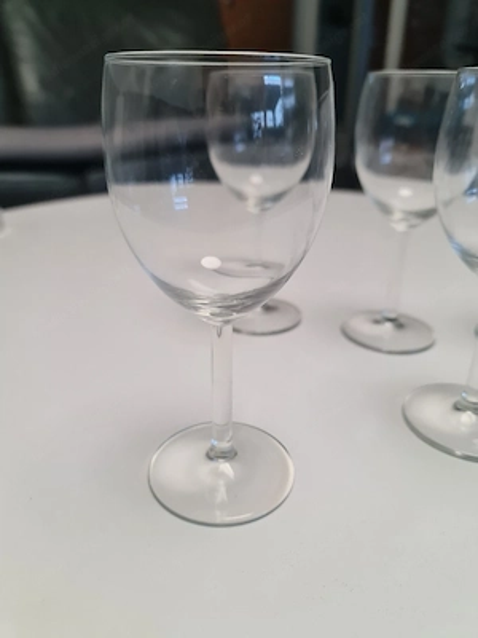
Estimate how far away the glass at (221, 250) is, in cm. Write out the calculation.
Endpoints: (218, 53), (218, 526)
True span ≈ 19.8 cm
Apparent span = 526 - 53 = 473 px
Focal length ≈ 460 px
Depth = focal length * true span / apparent span = 460 * 19.8 / 473 = 19.3 cm
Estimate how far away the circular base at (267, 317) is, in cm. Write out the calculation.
Endpoints: (233, 326), (300, 311)
True span ≈ 5.8 cm
Apparent span = sqrt((300 - 233)^2 + (326 - 311)^2) = 69 px
Depth = focal length * true span / apparent span = 460 * 5.8 / 69 = 38.7 cm
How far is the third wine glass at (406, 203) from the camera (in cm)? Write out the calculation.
Endpoints: (406, 69), (385, 353)
True span ≈ 20.1 cm
Apparent span = sqrt((406 - 385)^2 + (353 - 69)^2) = 285 px
Depth = focal length * true span / apparent span = 460 * 20.1 / 285 = 32.4 cm
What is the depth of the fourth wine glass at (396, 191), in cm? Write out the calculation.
Endpoints: (406, 69), (385, 353)
True span ≈ 20.0 cm
Apparent span = sqrt((406 - 385)^2 + (353 - 69)^2) = 285 px
Depth = focal length * true span / apparent span = 460 * 20.0 / 285 = 32.3 cm
